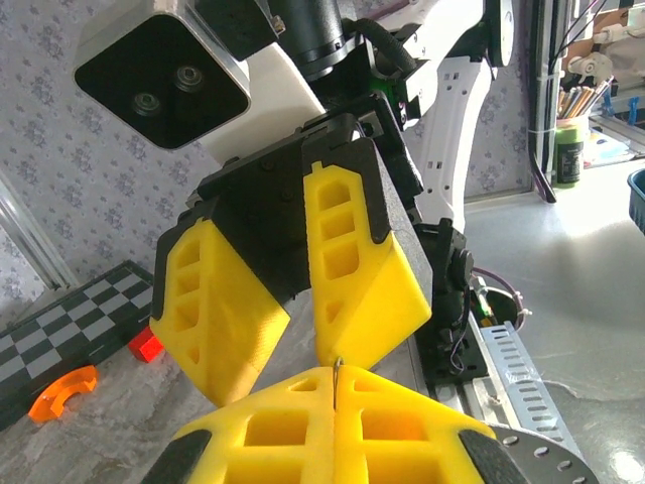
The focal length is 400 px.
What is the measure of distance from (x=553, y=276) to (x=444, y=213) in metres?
0.231

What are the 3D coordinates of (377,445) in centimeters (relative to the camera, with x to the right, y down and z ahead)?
(0.8, 3.1, 6.0)

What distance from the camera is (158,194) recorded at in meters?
0.784

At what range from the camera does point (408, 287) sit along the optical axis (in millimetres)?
108

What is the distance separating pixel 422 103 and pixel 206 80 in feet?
0.630

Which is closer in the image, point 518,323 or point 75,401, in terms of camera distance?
point 518,323

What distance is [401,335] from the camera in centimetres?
11.1

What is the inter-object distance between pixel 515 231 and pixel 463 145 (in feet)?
0.907

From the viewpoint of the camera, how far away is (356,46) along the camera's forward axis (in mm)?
226

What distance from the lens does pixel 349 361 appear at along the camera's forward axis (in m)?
0.100

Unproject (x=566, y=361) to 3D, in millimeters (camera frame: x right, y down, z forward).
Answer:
(261, 129, 426)

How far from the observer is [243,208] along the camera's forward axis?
0.163m

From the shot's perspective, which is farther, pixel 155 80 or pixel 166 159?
pixel 166 159

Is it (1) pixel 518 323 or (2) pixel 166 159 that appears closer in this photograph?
(1) pixel 518 323

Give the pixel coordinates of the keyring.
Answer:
[338, 364]

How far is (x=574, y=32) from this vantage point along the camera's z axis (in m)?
0.594

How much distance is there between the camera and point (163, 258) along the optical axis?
14.4 centimetres

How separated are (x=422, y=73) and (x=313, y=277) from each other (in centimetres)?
22.2
